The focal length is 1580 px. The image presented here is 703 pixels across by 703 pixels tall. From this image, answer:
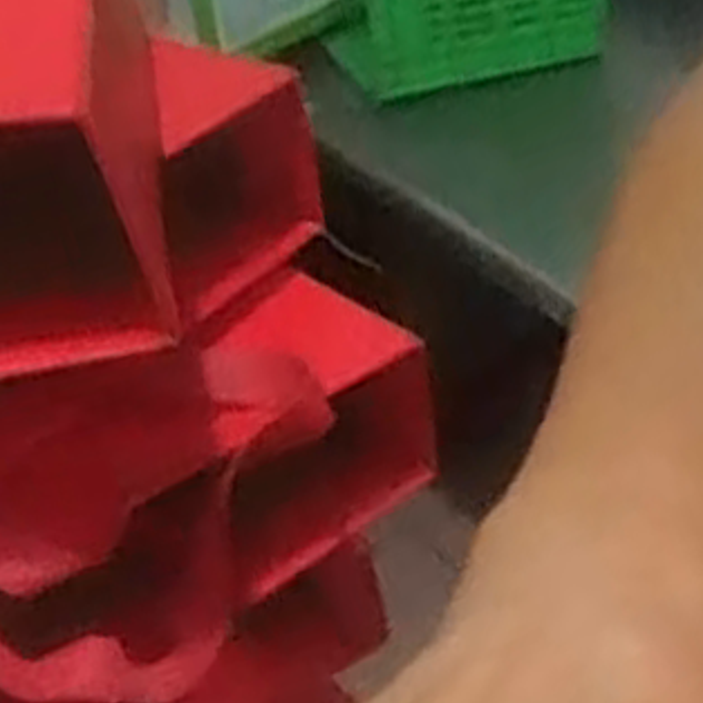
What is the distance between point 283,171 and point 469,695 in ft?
1.283

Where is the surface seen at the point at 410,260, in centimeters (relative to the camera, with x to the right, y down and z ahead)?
(4.4, -6.7, 117.1)

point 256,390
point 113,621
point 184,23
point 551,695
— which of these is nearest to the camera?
point 551,695

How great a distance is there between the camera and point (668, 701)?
0.895ft

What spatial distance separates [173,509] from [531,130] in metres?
0.950

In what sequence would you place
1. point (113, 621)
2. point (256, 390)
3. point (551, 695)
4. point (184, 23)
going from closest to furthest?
point (551, 695), point (113, 621), point (256, 390), point (184, 23)

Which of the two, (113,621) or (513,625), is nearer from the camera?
(513,625)

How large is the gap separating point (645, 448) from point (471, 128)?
1112 mm

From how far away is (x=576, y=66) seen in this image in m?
1.436

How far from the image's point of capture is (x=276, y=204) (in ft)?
2.116

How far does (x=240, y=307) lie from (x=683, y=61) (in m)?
0.980

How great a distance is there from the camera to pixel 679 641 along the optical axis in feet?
0.925

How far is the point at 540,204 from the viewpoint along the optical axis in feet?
4.802

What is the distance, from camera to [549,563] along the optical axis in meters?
0.297

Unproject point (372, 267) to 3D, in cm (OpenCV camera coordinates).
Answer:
(1.0, -3.7, 69.3)

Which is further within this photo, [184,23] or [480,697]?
[184,23]

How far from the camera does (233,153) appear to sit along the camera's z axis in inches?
24.11

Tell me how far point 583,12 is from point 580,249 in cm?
21.9

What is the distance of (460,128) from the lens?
1401mm

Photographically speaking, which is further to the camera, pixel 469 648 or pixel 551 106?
pixel 551 106

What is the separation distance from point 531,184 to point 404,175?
0.427ft

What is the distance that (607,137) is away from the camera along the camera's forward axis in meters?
1.485

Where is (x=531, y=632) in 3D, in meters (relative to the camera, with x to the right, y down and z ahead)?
(0.032, 0.051, 0.283)
